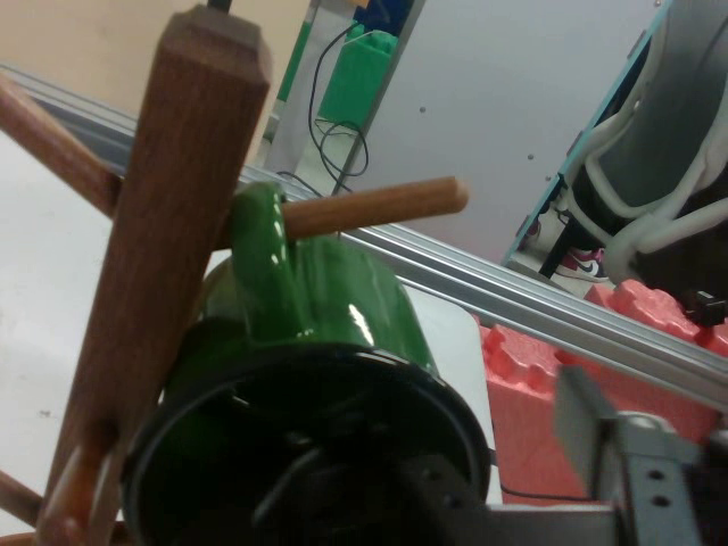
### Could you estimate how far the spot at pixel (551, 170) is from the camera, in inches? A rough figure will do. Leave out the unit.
43

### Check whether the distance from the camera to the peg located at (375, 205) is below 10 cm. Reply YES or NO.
NO

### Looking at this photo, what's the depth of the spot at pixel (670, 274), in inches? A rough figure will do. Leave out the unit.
54

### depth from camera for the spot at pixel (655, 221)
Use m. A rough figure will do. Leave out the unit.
1.34

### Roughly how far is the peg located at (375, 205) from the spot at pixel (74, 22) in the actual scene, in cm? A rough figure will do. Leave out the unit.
84

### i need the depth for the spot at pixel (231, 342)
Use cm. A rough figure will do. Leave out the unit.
17

